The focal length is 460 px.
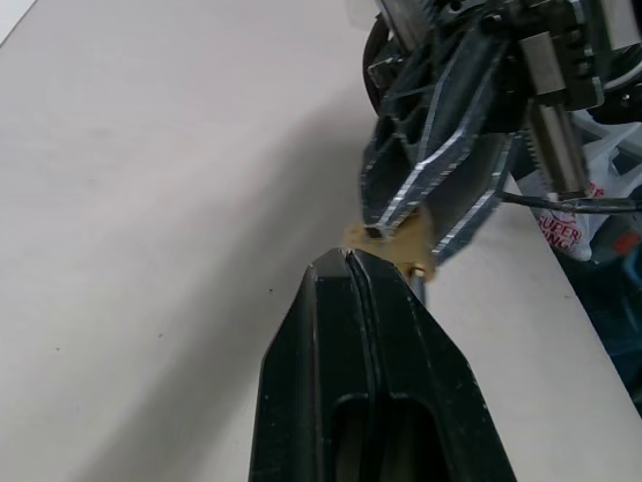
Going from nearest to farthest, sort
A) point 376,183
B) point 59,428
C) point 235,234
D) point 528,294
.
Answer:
point 376,183 → point 59,428 → point 235,234 → point 528,294

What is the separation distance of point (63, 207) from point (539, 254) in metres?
0.290

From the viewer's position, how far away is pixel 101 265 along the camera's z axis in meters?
0.192

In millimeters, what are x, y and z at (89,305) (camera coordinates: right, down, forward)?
(-93, 26, 179)

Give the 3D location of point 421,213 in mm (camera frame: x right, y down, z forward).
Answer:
(24, -7, 110)

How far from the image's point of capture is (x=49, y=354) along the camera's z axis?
0.530 ft

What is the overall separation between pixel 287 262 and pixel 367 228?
0.433 feet

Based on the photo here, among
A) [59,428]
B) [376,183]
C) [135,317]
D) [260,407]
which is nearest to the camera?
[260,407]

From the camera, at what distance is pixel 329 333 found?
0.067 metres

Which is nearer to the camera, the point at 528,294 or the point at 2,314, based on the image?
the point at 2,314

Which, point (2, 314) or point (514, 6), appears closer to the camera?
point (514, 6)

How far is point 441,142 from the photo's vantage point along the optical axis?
4.09 inches

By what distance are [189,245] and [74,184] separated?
64mm

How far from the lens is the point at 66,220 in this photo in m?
0.201

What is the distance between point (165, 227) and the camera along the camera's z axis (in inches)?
8.64

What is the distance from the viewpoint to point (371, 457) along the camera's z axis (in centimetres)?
6.2

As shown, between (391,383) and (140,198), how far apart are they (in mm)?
196

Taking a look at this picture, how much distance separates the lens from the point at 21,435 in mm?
143

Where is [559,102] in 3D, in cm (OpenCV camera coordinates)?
(6.7, -3.9, 13.0)

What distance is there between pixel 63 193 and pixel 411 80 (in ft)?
0.566

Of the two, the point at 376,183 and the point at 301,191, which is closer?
the point at 376,183

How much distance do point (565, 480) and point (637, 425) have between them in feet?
0.225

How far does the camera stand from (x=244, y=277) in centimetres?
21.7
